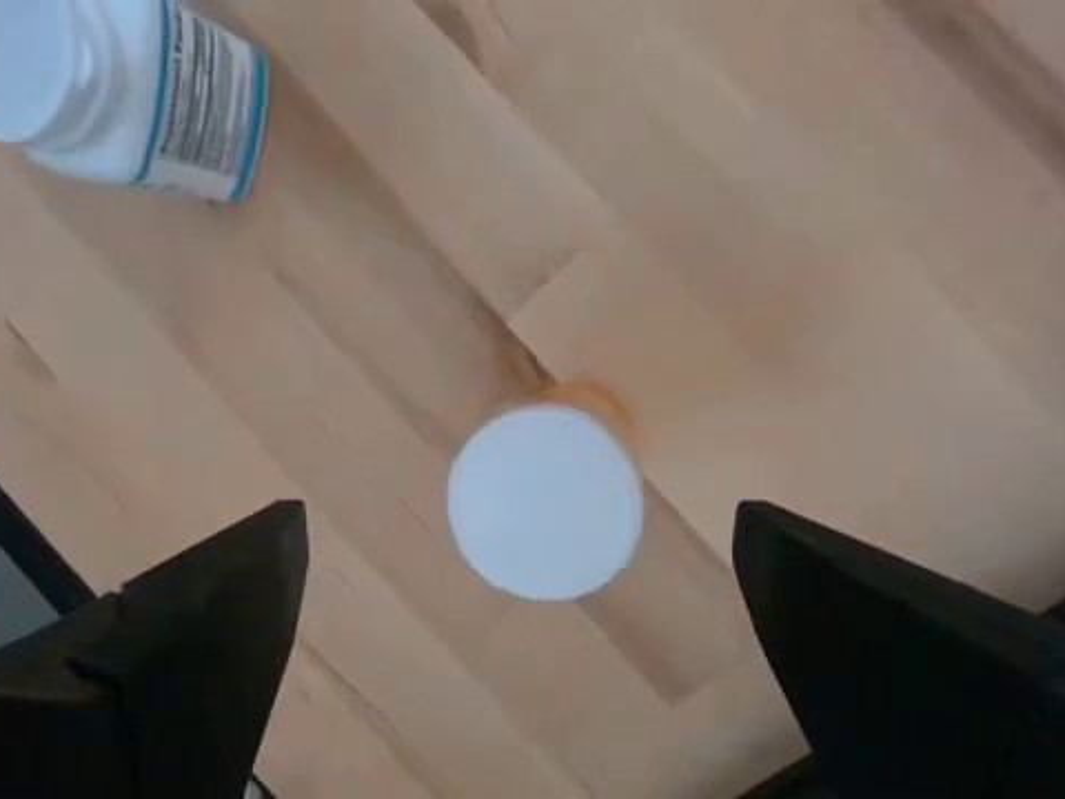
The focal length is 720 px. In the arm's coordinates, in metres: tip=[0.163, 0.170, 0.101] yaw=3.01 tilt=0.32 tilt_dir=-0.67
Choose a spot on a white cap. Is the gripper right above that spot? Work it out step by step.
White cap: pixel (542, 484)
Spot straight below the gripper: (573, 443)
Error right in the image ~ -0.007 m
Error up in the image ~ -0.010 m
Image right, in the arm's axes = (cos(yaw), sin(yaw)) = (cos(3.01), sin(3.01)) = (-0.991, 0.131)
Image up, in the arm's axes = (-sin(yaw), cos(yaw)) = (-0.131, -0.991)
Move = error right * image right + error up * image up = -0.007 * (-0.991, 0.131) + (-0.010) * (-0.131, -0.991) = (0.008, 0.009) m
Goal = tip + move = (0.163, 0.170) + (0.008, 0.009) = (0.171, 0.179) m
Length of the move = sqrt(0.008**2 + 0.009**2) = 0.012 m
Lined up (within 0.02 m)? 0.012 < 0.02, so yes
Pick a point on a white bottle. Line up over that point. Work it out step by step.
White bottle: pixel (114, 85)
Spot straight below the gripper: (573, 443)
Error right in the image ~ -0.107 m
Error up in the image ~ 0.079 m
Image right, in the arm's axes = (cos(yaw), sin(yaw)) = (cos(3.01), sin(3.01)) = (-0.991, 0.131)
Image up, in the arm's axes = (-sin(yaw), cos(yaw)) = (-0.131, -0.991)
Move = error right * image right + error up * image up = -0.107 * (-0.991, 0.131) + 0.079 * (-0.131, -0.991) = (0.096, -0.092) m
Goal = tip + move = (0.163, 0.170) + (0.096, -0.092) = (0.259, 0.078) m
Length of the move = sqrt(0.096**2 + (-0.092)**2) = 0.133 m
Lined up before the move (within 0.02 m)? 0.133 >= 0.02, so no
